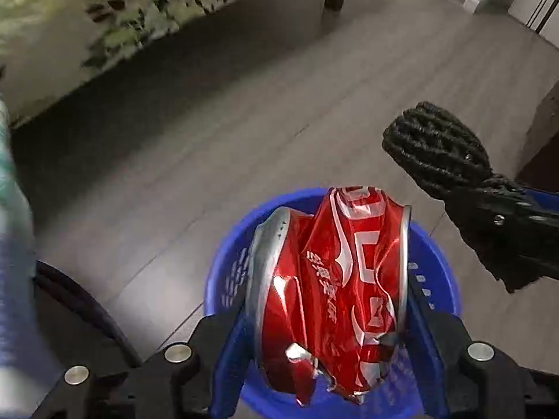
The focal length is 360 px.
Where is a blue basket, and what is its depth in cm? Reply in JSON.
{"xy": [285, 412], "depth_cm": 27.0}
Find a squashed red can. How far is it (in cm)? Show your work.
Position in the image: (327, 276)
Edge pixels: (246, 292), (405, 298)
Apparent size = √((405 − 246)² + (298 − 292)²) = 159 px
Actual size ≈ 4.5 cm
Distance = focal length × actual size ÷ apparent size = 360 × 4.5 ÷ 159 = 10.2 cm
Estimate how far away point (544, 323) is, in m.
0.65
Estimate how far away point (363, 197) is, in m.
0.11
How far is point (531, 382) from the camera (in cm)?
6.6
